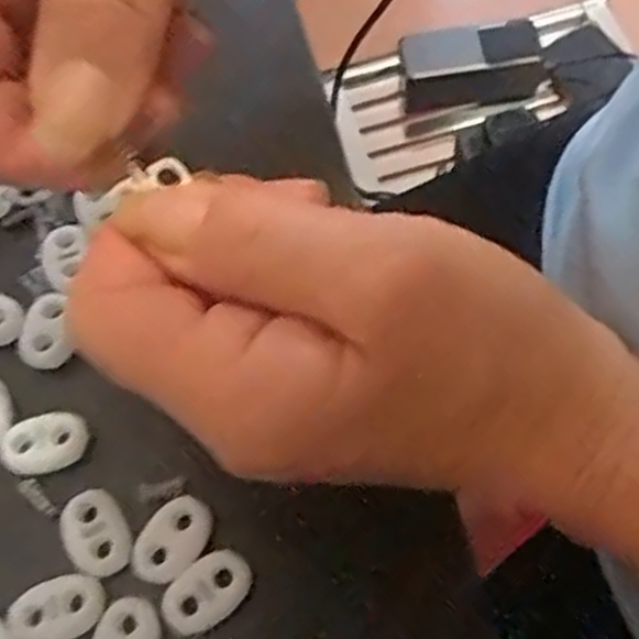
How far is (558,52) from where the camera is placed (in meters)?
0.801

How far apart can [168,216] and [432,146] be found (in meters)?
0.639

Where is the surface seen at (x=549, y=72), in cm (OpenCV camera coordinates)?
(21.8, -23.4, 79.8)

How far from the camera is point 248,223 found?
17.0cm

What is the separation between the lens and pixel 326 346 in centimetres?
16.2

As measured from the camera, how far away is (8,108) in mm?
179

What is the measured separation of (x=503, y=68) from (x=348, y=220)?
2.207 ft

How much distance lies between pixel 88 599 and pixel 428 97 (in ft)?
2.176

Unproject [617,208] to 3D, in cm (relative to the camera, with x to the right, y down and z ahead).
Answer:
(11.7, -4.4, 32.6)

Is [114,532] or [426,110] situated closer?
[114,532]

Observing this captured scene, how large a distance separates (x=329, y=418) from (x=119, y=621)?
89 mm

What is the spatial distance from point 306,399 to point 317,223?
0.035 meters

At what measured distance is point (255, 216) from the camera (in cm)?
17.1

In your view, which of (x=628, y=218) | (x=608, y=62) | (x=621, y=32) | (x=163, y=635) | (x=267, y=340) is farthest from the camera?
(x=621, y=32)

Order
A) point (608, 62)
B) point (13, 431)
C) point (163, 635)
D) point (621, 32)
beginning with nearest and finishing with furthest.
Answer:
point (163, 635) < point (13, 431) < point (608, 62) < point (621, 32)

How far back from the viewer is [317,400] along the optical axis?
0.522 feet

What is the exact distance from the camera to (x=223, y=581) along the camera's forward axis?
21.0cm

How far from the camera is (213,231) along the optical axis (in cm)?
17.1

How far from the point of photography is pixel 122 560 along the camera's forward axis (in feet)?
0.706

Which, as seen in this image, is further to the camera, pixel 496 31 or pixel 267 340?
pixel 496 31

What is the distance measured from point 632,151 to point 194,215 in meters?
0.217

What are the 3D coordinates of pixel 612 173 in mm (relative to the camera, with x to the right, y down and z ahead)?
(118, -59, 336)

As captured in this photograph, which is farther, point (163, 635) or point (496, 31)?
point (496, 31)
